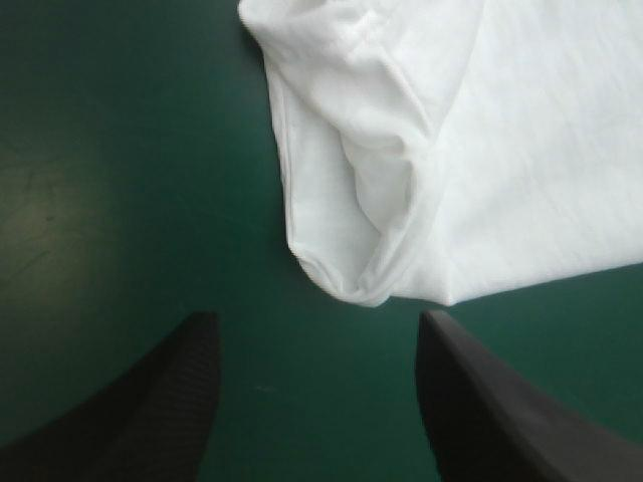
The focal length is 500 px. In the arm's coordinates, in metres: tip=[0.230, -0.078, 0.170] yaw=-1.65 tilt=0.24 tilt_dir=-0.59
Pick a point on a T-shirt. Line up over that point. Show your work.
T-shirt: at (502, 150)
Spot straight below the gripper: (295, 261)
Gap right in the picture ~ 0.092 m
Gap up in the picture ~ 0.042 m
Picture right, in the arm's axes = (cos(yaw), sin(yaw)) = (cos(-1.65), sin(-1.65)) = (-0.079, -0.997)
Picture up, in the arm's axes = (-sin(yaw), cos(yaw)) = (0.997, -0.079)
Move = gap right * picture right + gap up * picture up = 0.092 * (-0.079, -0.997) + 0.042 * (0.997, -0.079) = (0.035, -0.095) m
Goal = tip + move = (0.230, -0.078) + (0.035, -0.095) = (0.265, -0.173) m
Length of the move = sqrt(0.035**2 + (-0.095)**2) = 0.101 m
Lined up before the move (within 0.02 m)? 0.101 >= 0.02, so no
